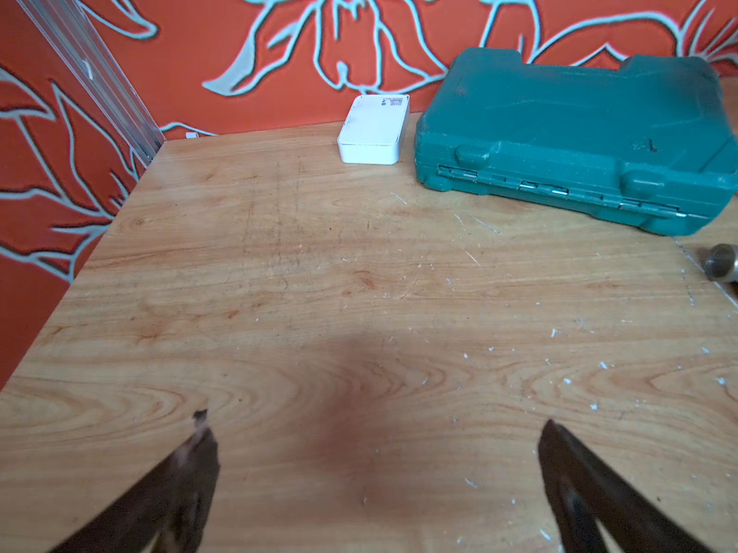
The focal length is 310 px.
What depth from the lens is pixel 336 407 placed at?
20.9 cm

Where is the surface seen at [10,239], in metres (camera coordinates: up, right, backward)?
(0.034, -0.354, -0.303)

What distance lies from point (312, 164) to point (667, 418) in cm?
36.4

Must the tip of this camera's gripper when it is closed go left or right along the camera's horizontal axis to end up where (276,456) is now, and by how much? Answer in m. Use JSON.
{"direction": "left", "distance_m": 0.058}

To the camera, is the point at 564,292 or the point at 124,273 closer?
the point at 564,292

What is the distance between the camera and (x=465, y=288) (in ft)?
0.810

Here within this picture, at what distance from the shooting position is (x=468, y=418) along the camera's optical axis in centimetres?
19.6

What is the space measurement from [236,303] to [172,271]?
0.085m

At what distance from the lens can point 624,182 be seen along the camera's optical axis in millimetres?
231

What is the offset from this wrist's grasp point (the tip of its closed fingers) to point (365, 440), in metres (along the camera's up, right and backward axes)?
(-0.048, -0.002, -0.099)

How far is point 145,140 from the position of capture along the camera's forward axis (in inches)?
17.76

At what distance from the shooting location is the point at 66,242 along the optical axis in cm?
35.3

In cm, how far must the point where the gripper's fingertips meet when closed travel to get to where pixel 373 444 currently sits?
11.0

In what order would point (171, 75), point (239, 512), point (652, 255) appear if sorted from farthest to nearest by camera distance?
point (171, 75) > point (652, 255) > point (239, 512)

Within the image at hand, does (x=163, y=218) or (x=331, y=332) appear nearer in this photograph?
(x=331, y=332)

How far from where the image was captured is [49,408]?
233 mm

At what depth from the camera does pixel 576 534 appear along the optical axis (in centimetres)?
8.0

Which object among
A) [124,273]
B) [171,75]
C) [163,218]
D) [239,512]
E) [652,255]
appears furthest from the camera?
[171,75]

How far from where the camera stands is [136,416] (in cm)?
22.1

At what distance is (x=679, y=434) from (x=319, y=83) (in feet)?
1.519

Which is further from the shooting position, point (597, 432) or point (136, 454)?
point (136, 454)

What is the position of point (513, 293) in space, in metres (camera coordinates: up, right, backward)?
(-0.012, 0.111, -0.239)

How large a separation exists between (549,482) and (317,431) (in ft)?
0.479

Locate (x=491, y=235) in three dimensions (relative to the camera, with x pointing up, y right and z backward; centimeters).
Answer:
(3.4, 10.8, -27.3)

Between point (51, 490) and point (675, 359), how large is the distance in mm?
408

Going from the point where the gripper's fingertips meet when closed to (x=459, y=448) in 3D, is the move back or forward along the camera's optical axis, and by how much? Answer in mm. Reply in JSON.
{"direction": "forward", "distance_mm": 91}

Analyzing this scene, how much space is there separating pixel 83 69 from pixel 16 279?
0.825 ft
